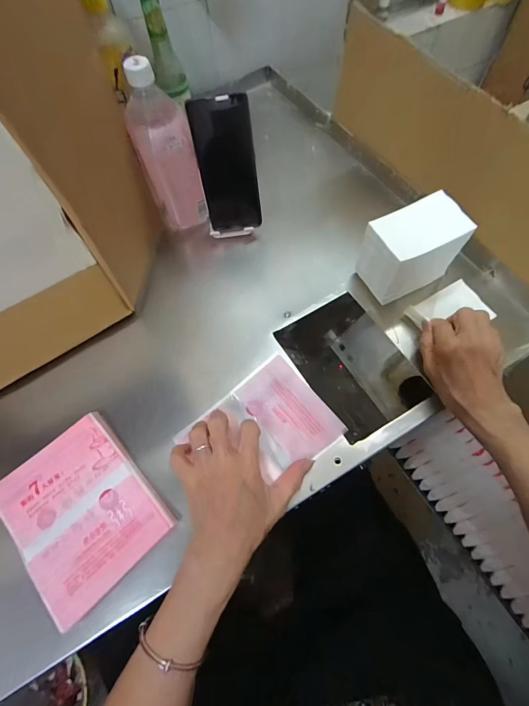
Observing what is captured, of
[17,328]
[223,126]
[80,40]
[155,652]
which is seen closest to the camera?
[155,652]

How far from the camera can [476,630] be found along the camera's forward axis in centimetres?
81.0

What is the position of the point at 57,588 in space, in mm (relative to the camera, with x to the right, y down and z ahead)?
(-192, 219, 303)

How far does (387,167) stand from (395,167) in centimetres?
1.7

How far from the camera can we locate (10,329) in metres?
0.473

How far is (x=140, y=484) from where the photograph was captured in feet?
1.148

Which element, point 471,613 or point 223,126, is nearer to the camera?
point 223,126

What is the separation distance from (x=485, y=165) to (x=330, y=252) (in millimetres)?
207

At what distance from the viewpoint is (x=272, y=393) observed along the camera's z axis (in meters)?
0.400

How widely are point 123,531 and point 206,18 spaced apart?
2.594 feet

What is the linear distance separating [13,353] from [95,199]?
10.66 inches

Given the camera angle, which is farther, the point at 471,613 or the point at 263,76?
the point at 471,613

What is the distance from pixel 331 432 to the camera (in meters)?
0.376

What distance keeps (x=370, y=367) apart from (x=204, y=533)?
392 millimetres

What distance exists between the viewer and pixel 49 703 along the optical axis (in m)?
0.665

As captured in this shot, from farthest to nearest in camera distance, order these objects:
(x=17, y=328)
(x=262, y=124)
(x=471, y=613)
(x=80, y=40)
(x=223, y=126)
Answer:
(x=471, y=613), (x=262, y=124), (x=17, y=328), (x=223, y=126), (x=80, y=40)

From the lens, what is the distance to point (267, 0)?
1.909 ft

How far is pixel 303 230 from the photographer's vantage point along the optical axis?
0.518 metres

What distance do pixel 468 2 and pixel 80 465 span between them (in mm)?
1327

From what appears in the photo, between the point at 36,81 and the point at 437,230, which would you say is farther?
the point at 437,230

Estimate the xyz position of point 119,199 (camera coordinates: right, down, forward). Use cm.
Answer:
(-17.8, -18.8, 40.6)

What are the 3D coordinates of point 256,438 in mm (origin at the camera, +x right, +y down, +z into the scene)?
(-8, 89, 339)

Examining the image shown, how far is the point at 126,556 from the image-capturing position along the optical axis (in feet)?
1.052
